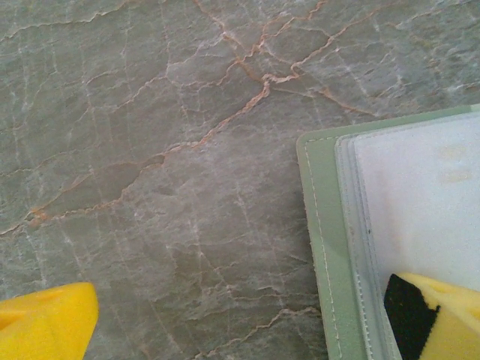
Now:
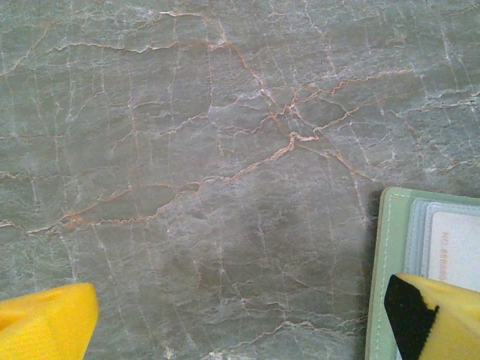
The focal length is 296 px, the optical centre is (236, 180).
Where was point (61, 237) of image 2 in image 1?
[27, 236]
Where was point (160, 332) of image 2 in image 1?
[138, 334]
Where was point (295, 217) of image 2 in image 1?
[281, 177]
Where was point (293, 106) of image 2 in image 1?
[263, 44]
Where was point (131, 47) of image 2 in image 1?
[80, 18]
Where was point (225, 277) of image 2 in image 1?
[204, 262]
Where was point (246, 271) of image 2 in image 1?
[228, 252]
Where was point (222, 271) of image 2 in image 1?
[200, 254]
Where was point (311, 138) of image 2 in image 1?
[289, 77]
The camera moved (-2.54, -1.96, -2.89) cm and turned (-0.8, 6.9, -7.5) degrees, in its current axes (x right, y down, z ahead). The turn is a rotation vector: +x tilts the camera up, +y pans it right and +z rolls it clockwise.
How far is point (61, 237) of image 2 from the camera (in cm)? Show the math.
Match in image 1: (27, 236)
Lens distortion: small
With the camera's turn undone = (27, 236) rotated by (0.8, -6.9, 7.5) degrees = (-37, 204)
Parallax in x = -37 - 61 = -98 px
Pixels from centre = -37 - 236 = -273 px
Depth = (focal length * move right - pixels from centre * move ahead) / parallax = (296 * (-2.54) - (-273) * (-2.89)) / (-98) = (-751.84 - 788.97) / (-98) = -1540.81 / (-98) = 15.7 cm
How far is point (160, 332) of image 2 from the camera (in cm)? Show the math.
Match in image 1: (138, 334)
Lens distortion: small
With the camera's turn undone = (138, 334) rotated by (0.8, -6.9, 7.5) degrees = (77, 320)
Parallax in x = 77 - 160 = -83 px
Pixels from centre = 77 - 236 = -159 px
Depth = (focal length * move right - pixels from centre * move ahead) / parallax = (296 * (-2.54) - (-159) * (-2.89)) / (-83) = (-751.84 - 459.51) / (-83) = -1211.35 / (-83) = 14.6 cm
